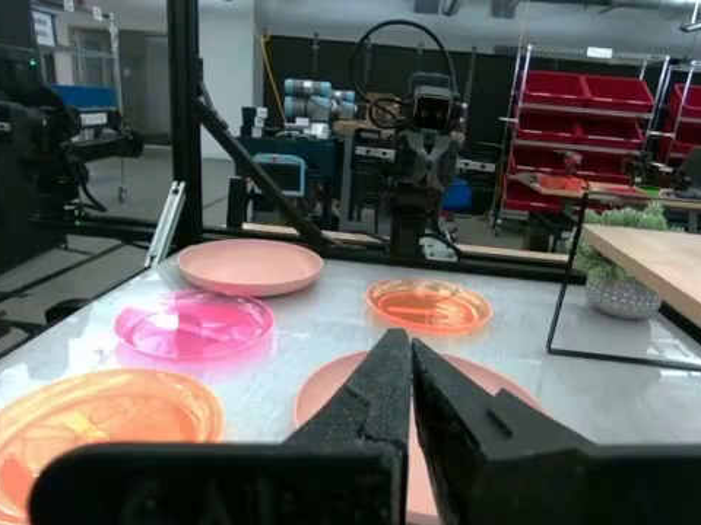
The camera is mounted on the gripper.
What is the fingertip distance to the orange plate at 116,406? Distance is 0.324 m.
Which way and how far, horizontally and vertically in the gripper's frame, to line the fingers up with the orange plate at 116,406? It's 0.193 m left and 0.169 m down in the gripper's frame.
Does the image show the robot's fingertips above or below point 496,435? In the image, the robot's fingertips are above point 496,435.
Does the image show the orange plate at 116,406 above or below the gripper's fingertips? In the image, the orange plate at 116,406 is below the gripper's fingertips.
